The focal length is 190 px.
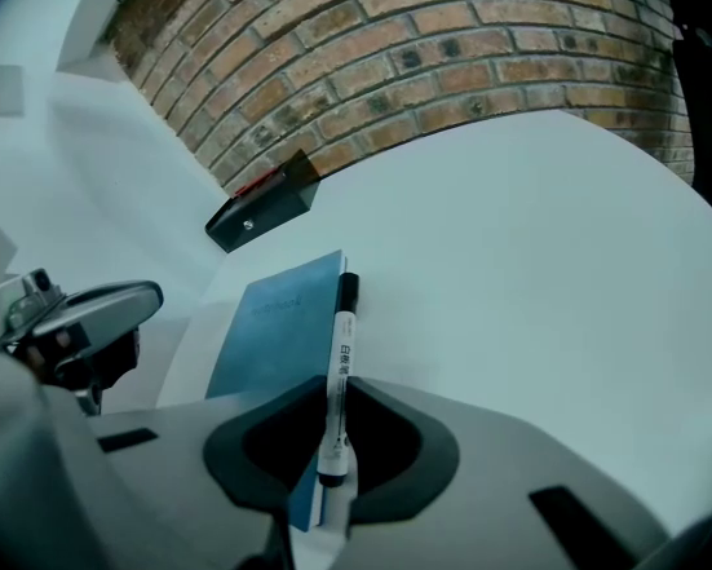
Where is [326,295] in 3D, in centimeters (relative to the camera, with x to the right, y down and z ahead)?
(-2.5, 0.9, 15.9)

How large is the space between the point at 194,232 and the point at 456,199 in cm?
48.0

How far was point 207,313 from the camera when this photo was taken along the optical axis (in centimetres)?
27.5

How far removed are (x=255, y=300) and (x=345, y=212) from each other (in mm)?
164

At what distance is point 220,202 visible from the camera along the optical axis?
40.4 centimetres

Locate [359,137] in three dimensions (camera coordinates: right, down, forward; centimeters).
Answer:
(1.2, -29.5, 33.6)

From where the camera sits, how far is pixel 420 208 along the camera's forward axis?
19.5cm

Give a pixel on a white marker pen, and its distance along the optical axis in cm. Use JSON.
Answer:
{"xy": [343, 334], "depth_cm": 13.5}

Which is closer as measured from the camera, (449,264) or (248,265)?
(449,264)

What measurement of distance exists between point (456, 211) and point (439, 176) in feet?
0.263

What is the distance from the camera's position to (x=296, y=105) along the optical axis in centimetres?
28.3

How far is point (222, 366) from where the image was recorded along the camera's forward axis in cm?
15.8

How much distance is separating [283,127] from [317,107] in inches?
3.13

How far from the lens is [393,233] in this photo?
190 mm

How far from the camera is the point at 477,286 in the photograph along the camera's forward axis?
4.82 inches

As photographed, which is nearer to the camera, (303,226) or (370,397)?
(370,397)

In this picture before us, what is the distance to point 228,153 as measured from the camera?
1.128 ft
